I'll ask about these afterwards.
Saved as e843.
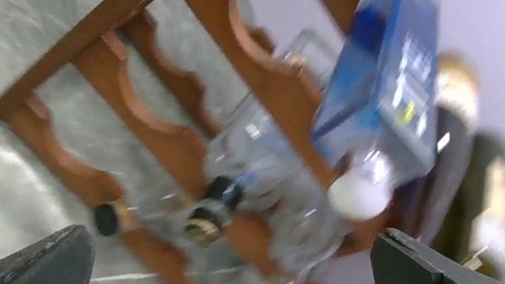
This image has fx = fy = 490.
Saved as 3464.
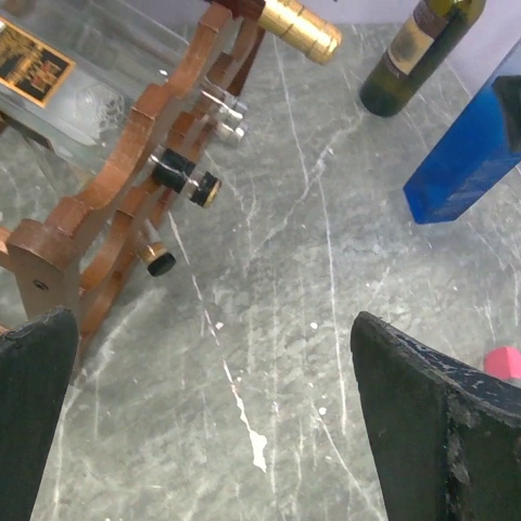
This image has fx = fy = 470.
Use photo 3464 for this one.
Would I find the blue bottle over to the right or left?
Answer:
right
